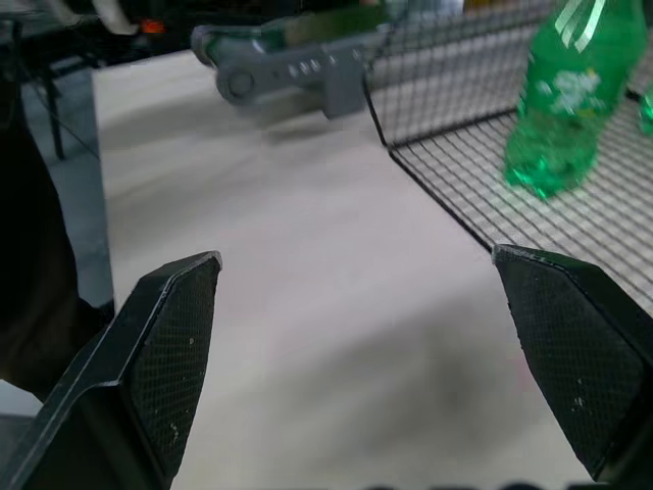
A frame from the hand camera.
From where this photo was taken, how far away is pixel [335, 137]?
36.4 cm
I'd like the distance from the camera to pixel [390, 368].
20.2 cm
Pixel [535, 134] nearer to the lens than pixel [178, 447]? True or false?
False
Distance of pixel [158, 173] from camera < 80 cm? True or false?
True
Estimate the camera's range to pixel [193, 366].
8.1 cm
